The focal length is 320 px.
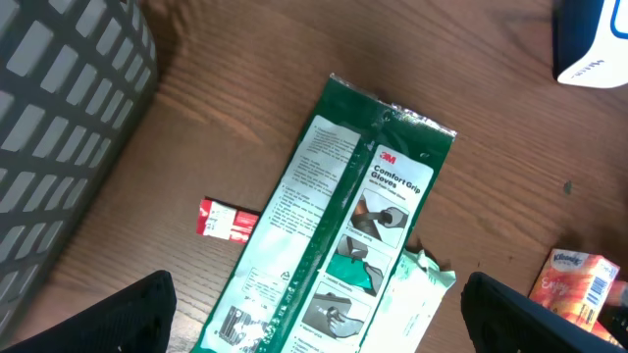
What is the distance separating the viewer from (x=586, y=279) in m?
0.294

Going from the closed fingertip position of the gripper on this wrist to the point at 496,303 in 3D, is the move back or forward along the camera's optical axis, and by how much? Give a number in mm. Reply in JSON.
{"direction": "back", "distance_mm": 19}

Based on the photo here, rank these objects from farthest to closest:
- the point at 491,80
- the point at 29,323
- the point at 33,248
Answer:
the point at 491,80, the point at 29,323, the point at 33,248

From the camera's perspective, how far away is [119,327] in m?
0.072

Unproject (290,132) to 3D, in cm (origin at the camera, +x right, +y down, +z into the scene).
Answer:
(-2.6, -4.5, 32.7)

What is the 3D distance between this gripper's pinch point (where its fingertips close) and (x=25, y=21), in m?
0.164

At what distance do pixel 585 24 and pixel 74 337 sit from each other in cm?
47.3

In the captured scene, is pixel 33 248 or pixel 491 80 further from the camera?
pixel 491 80

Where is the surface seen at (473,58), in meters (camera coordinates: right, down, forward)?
(0.180, -0.137, 0.364)

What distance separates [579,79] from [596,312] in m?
0.252

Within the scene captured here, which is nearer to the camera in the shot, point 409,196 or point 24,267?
point 24,267

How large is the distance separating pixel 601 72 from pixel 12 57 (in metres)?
0.495

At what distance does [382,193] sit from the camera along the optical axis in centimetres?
30.0

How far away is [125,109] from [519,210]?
40.0cm

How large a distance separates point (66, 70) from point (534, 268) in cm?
43.8

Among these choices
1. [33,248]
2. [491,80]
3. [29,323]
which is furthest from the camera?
[491,80]

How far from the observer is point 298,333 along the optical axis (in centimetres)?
28.0

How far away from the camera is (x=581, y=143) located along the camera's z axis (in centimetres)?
36.8

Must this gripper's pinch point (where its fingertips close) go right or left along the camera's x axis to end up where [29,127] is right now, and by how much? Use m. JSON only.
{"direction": "left", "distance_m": 0.150}

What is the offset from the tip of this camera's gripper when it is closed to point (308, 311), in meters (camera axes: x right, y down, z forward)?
(-0.006, 0.085, 0.187)

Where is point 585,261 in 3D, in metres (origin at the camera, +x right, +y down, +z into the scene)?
(0.258, 0.081, 0.303)

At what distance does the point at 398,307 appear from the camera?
0.291 metres

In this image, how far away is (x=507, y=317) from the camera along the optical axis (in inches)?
2.85

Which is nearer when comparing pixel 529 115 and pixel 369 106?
pixel 369 106

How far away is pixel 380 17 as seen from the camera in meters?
0.356

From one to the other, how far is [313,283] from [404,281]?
3.33 inches

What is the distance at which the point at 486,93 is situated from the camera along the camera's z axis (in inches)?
14.20
